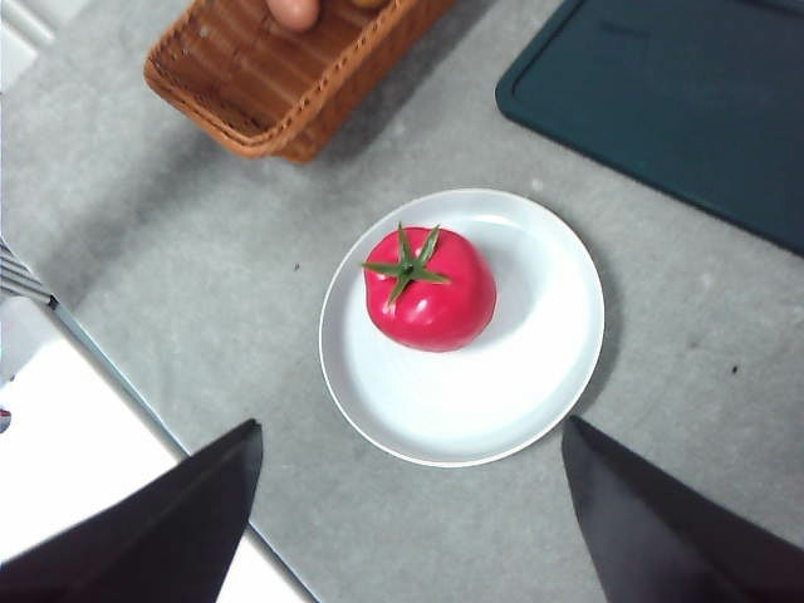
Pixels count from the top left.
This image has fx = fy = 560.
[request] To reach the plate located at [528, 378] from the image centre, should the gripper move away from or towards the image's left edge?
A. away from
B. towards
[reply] A. away from
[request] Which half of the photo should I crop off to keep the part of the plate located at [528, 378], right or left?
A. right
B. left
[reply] B. left
